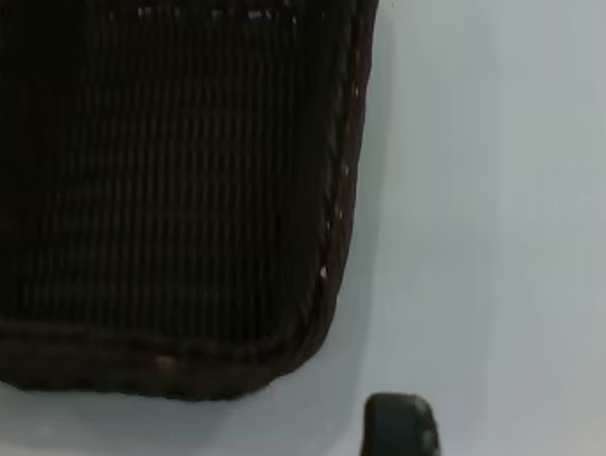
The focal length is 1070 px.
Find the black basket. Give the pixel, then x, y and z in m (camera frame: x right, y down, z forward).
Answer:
[153,112], at (-0.085, -0.066, 0.609)

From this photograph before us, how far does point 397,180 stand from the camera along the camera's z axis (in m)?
0.585

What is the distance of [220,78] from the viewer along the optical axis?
2.038 feet

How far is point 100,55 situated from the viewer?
63.4cm

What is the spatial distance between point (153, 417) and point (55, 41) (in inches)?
9.01

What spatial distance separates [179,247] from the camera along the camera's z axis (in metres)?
0.560

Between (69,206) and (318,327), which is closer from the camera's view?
(318,327)

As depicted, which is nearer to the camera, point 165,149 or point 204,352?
point 204,352

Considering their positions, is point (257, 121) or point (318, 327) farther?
point (257, 121)

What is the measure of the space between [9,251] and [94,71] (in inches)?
5.21

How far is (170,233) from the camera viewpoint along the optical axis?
56.5 cm

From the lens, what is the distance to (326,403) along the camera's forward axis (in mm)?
518

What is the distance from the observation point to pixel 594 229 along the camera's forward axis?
0.562m

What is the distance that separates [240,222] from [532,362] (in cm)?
16.4

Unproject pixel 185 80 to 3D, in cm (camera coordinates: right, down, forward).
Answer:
(-6.8, -8.6, 62.1)

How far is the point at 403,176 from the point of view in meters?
0.586

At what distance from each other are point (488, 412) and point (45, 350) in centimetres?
20.8

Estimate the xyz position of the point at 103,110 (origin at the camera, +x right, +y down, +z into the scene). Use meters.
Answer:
(-0.114, -0.067, 0.611)
